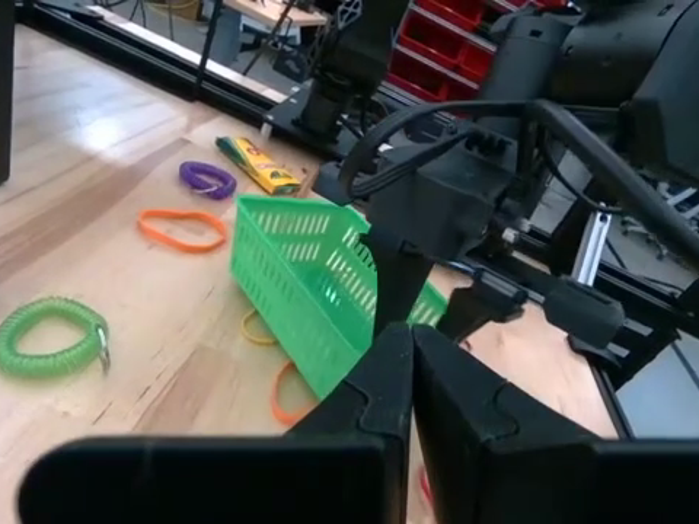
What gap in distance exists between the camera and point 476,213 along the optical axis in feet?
0.597

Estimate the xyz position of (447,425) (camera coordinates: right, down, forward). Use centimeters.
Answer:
(1.5, 2.5, 7.1)

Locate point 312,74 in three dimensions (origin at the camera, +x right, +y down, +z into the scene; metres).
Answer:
(-0.044, -0.223, 0.565)

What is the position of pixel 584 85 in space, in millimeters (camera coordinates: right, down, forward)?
(94, -71, 184)

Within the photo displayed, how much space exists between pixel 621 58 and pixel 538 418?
0.161 meters

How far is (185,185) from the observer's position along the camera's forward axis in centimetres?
42.7

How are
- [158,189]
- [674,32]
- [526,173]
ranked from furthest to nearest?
[158,189], [526,173], [674,32]

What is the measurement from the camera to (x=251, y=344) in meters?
0.305

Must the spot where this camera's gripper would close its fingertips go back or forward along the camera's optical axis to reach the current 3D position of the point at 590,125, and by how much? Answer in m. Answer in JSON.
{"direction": "forward", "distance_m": 0.075}

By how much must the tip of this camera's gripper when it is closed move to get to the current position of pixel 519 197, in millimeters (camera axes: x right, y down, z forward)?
(64, -50, 107)

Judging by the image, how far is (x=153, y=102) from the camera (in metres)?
0.542

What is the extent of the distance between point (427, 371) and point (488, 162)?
0.150 m

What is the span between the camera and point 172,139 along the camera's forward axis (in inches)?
19.26

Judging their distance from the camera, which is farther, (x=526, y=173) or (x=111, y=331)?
(x=111, y=331)

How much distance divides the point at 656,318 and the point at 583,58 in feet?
1.935

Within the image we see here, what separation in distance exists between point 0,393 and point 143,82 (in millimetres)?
460

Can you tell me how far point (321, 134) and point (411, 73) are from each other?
145.46 inches

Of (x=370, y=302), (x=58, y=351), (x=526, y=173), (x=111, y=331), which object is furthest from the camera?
(x=370, y=302)

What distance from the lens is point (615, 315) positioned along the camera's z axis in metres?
0.200

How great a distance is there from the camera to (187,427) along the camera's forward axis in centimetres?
24.2

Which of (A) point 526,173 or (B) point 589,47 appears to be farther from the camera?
(A) point 526,173

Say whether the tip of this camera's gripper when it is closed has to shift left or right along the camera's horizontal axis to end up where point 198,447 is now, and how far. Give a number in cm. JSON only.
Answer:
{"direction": "left", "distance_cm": 2.6}

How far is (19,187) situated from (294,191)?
0.782 feet

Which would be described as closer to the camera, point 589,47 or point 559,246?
point 589,47

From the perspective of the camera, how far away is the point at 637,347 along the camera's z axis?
2.150 feet

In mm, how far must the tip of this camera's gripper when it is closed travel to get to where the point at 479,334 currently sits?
338

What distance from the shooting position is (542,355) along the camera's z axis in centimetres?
43.6
